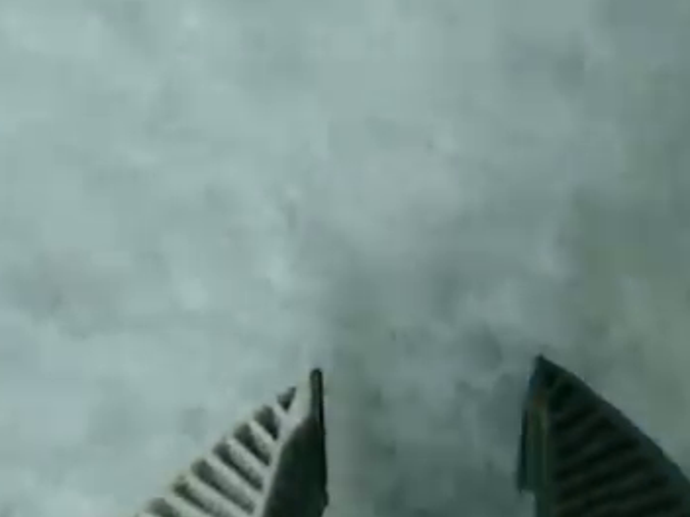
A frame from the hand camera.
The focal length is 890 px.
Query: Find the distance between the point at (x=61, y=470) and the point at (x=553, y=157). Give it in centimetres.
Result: Somewhere around 9.2 centimetres.
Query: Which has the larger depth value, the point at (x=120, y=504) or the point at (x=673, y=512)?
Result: I'd go with the point at (x=120, y=504).
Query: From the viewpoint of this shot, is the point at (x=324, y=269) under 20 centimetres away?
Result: Yes
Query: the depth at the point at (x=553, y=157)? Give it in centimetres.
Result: 13.6 centimetres or so.
